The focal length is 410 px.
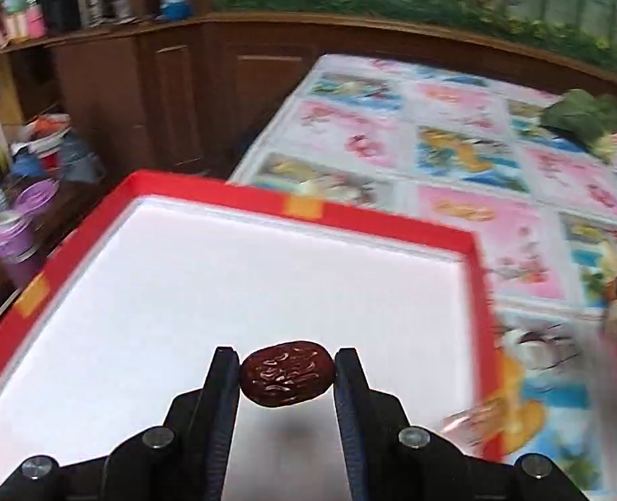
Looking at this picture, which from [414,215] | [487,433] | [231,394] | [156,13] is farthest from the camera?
[156,13]

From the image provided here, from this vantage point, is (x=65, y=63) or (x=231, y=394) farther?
(x=65, y=63)

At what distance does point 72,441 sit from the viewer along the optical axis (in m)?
0.162

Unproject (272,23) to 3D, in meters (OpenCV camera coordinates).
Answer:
(-0.115, -0.769, 1.241)

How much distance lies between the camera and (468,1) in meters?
1.144

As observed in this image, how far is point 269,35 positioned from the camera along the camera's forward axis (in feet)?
4.166

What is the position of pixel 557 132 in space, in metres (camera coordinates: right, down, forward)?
(0.376, -0.175, 0.520)

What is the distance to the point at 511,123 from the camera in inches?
20.65

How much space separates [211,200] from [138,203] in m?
0.061

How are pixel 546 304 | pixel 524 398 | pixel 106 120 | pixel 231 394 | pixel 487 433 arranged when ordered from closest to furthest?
1. pixel 231 394
2. pixel 487 433
3. pixel 524 398
4. pixel 546 304
5. pixel 106 120

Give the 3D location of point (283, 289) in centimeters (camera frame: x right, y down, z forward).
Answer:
(-1.5, 2.4, 25.4)

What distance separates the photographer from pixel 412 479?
2.79 inches

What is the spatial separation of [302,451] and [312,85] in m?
0.495

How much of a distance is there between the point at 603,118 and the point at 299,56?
3.534 feet

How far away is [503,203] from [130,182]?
0.330 m

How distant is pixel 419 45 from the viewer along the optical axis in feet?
3.930

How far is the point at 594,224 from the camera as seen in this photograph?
345 millimetres

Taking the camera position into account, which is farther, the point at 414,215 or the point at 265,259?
the point at 414,215

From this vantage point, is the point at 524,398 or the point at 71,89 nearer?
the point at 524,398

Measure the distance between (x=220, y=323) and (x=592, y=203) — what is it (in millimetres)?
403

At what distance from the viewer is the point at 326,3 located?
121.2 centimetres

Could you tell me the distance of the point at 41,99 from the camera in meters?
1.629

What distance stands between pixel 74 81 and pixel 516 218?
5.279ft
